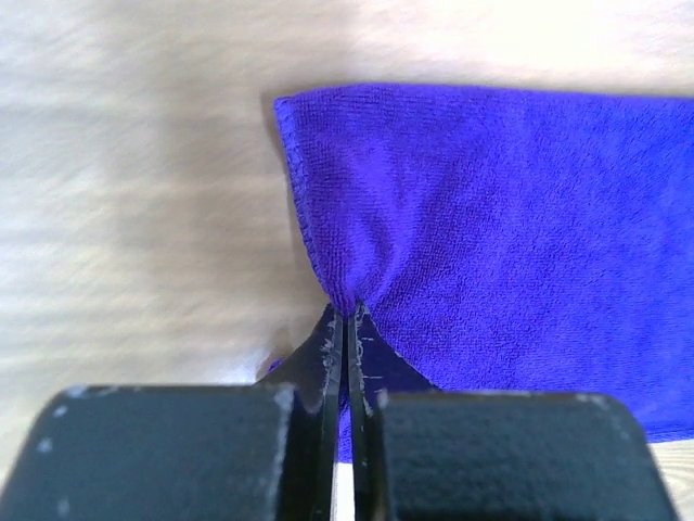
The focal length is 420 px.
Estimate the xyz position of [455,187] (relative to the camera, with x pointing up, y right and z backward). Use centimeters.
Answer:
(2.4, 3.7, -14.6)

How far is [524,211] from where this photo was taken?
0.154 meters

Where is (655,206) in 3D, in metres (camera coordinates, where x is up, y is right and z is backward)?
(0.020, 0.123, -0.167)

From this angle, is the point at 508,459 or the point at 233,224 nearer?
the point at 508,459

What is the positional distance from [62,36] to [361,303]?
116mm

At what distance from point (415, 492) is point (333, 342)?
0.254 ft

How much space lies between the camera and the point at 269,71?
12.9 cm

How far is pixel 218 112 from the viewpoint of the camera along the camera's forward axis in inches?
5.07

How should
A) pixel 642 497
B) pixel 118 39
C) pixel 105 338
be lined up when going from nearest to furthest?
pixel 642 497, pixel 118 39, pixel 105 338

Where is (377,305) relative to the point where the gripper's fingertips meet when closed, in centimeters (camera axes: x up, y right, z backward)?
(0.1, 1.2, -0.1)

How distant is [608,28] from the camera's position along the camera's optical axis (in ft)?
0.482

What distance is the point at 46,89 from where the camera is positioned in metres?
0.118

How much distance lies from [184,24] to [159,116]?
0.027 m

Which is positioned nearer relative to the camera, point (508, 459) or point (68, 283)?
point (508, 459)

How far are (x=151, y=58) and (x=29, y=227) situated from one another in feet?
0.206

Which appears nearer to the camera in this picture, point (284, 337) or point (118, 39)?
point (118, 39)

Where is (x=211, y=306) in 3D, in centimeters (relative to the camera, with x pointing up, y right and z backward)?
(-1.7, -4.7, -14.5)

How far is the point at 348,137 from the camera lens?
134 millimetres

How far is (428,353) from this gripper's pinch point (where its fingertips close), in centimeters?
3.8

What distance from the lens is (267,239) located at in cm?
14.3

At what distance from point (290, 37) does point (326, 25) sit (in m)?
0.012

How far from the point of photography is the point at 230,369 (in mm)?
153

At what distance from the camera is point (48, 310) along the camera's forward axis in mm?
134

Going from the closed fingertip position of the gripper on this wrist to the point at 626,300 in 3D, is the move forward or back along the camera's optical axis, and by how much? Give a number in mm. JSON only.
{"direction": "forward", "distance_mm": 27}

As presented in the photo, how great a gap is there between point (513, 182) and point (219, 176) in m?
0.101

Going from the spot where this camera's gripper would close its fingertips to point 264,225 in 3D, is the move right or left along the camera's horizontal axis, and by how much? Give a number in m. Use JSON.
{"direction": "left", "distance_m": 0.026}

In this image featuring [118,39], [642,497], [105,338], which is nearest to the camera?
[642,497]
